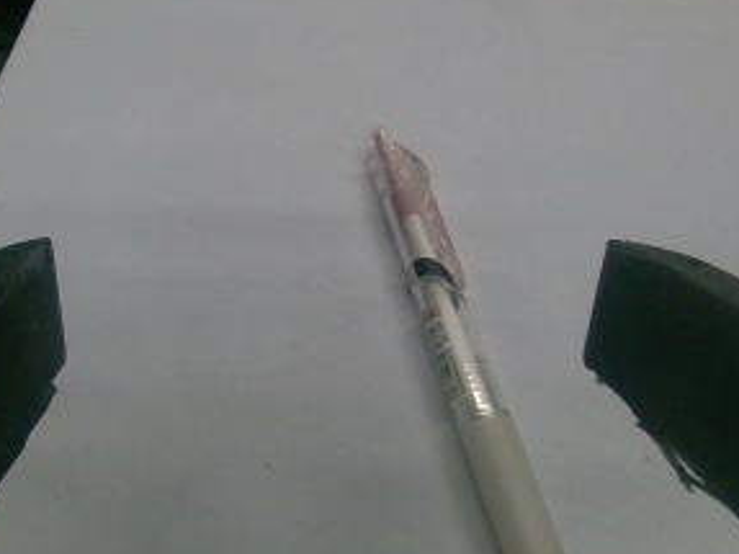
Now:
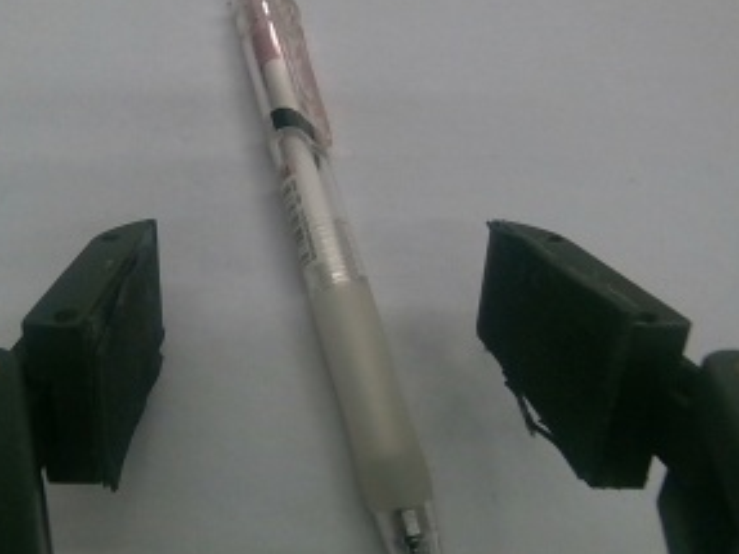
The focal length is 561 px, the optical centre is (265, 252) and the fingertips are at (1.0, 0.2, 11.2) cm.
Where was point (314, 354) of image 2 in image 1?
[463, 477]
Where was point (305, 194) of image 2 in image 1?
[450, 335]
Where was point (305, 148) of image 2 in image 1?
[444, 292]
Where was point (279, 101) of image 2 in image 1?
[419, 252]
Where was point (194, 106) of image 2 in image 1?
[341, 251]
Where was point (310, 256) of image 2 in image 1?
[458, 389]
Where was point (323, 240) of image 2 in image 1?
[469, 376]
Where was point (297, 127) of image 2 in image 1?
[437, 275]
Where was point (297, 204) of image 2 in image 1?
[443, 343]
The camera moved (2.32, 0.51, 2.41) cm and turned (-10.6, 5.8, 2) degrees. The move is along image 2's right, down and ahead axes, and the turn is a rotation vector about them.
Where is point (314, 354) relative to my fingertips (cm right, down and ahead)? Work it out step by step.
In image 1: (463, 477)
Lens distortion: small
With the camera's turn undone = (463, 477) rotated by (10.6, -5.8, -2) degrees = (398, 354)
Disparity in x = 398 - 314 = 84 px
Pixels from centre = 398 - 265 = 133 px
Depth = (focal length · move right - pixels from centre · move ahead) / disparity = (561 · 2.32 - 133 · 2.41) / 84 = (1301.52 - 320.53) / 84 = 980.99 / 84 = 11.7 cm
Right of the camera = (x - centre x) · depth / focal length = (314 - 265) · 11.7 / 561 = 1.0 cm
Down from the camera = (y - centre y) · depth / focal length = (354 - 252) · 11.7 / 561 = 2.1 cm
Offset = (right, down, depth) - fingertips = (1.0, 2.1, 11.7) - (1.0, 0.2, 11.2) = (0.0, 1.9, 0.5) cm
Between the fingers? no
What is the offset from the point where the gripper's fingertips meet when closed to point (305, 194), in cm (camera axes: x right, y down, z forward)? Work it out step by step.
In image 1: (450, 335)
Lens distortion: small
With the camera's turn undone = (450, 335) rotated by (10.6, -5.8, -2) degrees = (388, 224)
Disparity in x = 388 - 305 = 83 px
Pixels from centre = 388 - 265 = 123 px
Depth = (focal length · move right - pixels from centre · move ahead) / disparity = (561 · 2.32 - 123 · 2.41) / 83 = (1301.52 - 296.43) / 83 = 1005.09 / 83 = 12.1 cm
Right of the camera = (x - centre x) · depth / focal length = (305 - 265) · 12.1 / 561 = 0.9 cm
Down from the camera = (y - centre y) · depth / focal length = (194 - 252) · 12.1 / 561 = -1.3 cm
Offset = (right, down, depth) - fingertips = (0.9, -1.3, 12.1) - (1.0, 0.2, 11.2) = (-0.1, -1.5, 0.9) cm
Between the fingers? maybe
